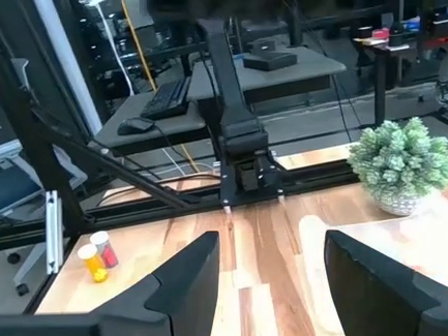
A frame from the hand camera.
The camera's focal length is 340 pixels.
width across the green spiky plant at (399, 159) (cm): 13.2
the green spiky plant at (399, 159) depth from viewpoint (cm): 47.9
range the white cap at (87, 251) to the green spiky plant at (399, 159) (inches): 19.2
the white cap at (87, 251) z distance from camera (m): 0.516
